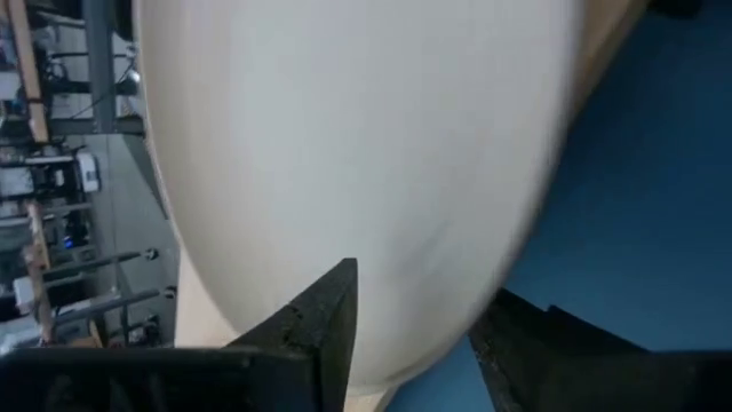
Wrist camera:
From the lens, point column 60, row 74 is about one thousand eight hundred seventy-seven millimetres away.
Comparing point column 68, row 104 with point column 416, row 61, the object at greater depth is point column 68, row 104.
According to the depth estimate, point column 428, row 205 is one hundred twenty-three millimetres from the camera.
